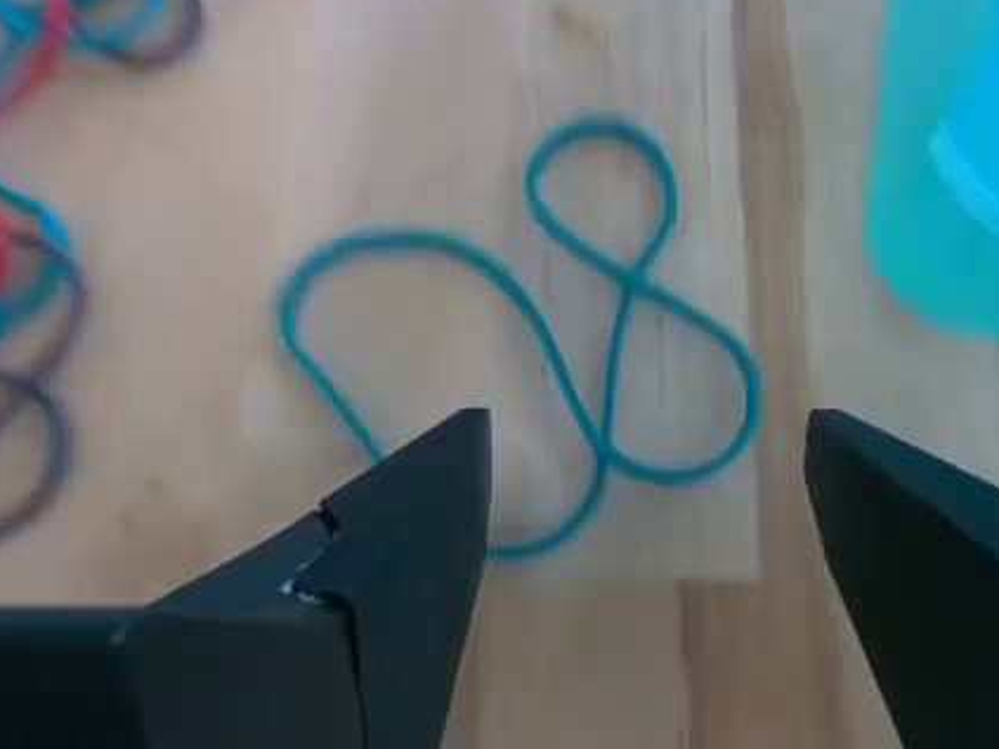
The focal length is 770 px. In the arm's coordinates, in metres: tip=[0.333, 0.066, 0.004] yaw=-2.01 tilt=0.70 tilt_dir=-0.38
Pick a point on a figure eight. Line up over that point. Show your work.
Figure eight: at (549, 348)
Where the gripper would land: (664, 467)
Gap right in the image ≈ -0.019 m
Gap up in the image ≈ 0.020 m
Image right, in the arm's axes = (cos(yaw), sin(yaw)) = (cos(-2.01), sin(-2.01)) = (-0.425, -0.905)
Image up, in the arm's axes = (-sin(yaw), cos(yaw)) = (0.905, -0.425)
Move = gap right × image right + gap up × image up = -0.019 × (-0.425, -0.905) + 0.020 × (0.905, -0.425) = (0.026, 0.009) m
Target = tip + move = (0.333, 0.066) + (0.026, 0.009) = (0.359, 0.075) m
Length of the move = √(0.026² + 0.009²) = 0.028 m
Lined up already (within 0.02 m)? 0.028 ≥ 0.02, so no
